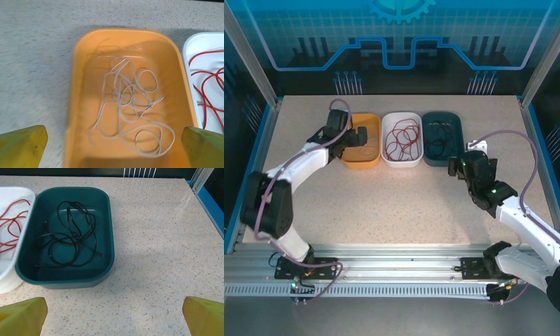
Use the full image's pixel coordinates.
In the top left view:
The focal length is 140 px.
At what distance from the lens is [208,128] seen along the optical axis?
231 mm

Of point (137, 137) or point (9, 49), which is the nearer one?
point (137, 137)

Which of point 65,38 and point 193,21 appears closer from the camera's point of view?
point 65,38

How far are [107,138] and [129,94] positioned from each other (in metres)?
0.083

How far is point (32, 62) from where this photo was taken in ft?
0.842

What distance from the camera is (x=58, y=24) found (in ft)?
0.961

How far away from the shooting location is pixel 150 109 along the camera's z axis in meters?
0.236

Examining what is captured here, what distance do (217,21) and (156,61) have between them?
0.223m

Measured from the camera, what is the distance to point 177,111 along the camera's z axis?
0.203 metres

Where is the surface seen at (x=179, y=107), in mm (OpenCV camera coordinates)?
(100, 35, 200)

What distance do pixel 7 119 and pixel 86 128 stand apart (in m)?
0.130

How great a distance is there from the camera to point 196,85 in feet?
0.850

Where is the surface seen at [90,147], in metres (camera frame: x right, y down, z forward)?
(-0.033, 0.097, 0.208)

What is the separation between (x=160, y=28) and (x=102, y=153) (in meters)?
0.285

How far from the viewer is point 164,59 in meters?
0.237

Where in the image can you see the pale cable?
[129,101]

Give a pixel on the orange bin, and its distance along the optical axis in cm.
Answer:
[71,105], 17.0 cm

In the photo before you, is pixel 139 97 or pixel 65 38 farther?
pixel 65 38

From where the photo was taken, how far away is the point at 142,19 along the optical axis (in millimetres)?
317
